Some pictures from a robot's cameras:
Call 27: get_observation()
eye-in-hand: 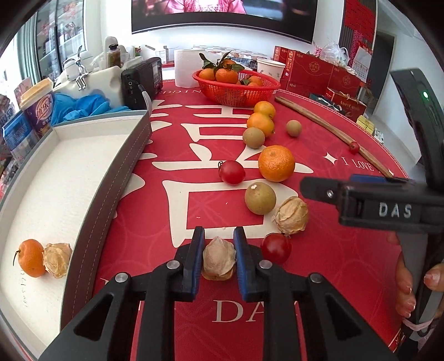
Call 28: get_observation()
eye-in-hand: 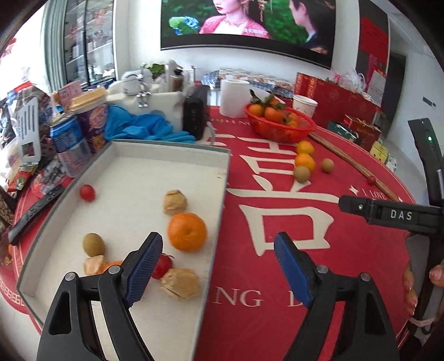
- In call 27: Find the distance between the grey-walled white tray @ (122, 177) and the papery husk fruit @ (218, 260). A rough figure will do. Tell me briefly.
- Just about 4 inches.
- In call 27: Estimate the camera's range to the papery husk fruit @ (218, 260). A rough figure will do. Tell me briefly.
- Somewhere near 4 inches.
